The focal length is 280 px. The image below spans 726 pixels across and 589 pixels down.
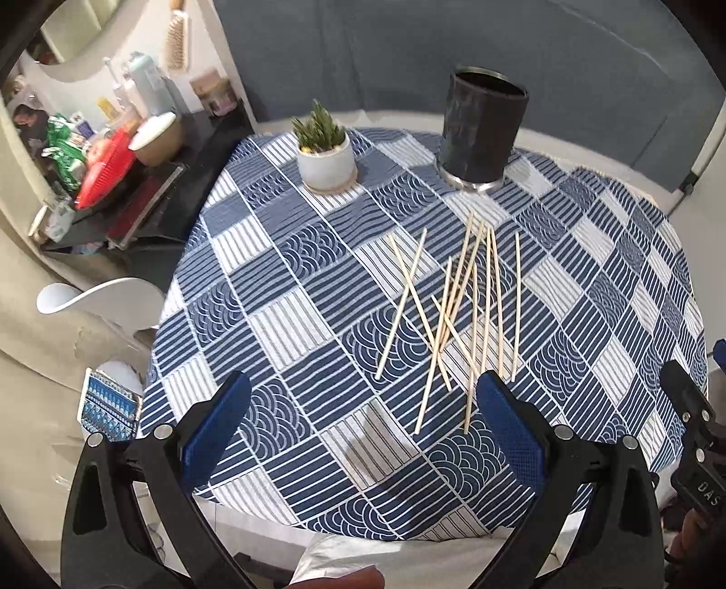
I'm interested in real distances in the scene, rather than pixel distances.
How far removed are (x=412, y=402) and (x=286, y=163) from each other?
1.330 ft

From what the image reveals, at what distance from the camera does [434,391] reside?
26.3cm

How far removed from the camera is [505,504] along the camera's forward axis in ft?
0.660

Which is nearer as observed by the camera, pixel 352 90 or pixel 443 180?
pixel 443 180

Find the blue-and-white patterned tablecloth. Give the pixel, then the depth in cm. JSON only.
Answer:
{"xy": [290, 290], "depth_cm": 32.0}

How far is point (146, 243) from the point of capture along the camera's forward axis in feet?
1.402

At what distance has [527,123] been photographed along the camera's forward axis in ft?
1.383

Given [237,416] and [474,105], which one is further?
[474,105]

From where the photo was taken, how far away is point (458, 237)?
1.106 feet

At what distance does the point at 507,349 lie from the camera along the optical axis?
27.5 cm

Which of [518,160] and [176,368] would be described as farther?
[518,160]

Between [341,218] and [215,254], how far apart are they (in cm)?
18.4

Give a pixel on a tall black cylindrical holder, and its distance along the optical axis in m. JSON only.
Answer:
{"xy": [481, 132], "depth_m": 0.282}

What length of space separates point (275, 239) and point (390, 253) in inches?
6.01

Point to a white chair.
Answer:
[104,299]

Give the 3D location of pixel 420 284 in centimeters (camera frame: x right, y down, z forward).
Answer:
(6.7, -1.2, 31.3)

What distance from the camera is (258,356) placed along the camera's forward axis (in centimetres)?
28.8

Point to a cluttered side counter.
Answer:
[104,150]

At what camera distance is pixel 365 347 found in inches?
11.28

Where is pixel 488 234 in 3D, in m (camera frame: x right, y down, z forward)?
(0.167, -0.079, 0.334)

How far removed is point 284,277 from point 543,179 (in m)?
0.452

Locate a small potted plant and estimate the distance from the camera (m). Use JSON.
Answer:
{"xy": [324, 150], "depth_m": 0.327}
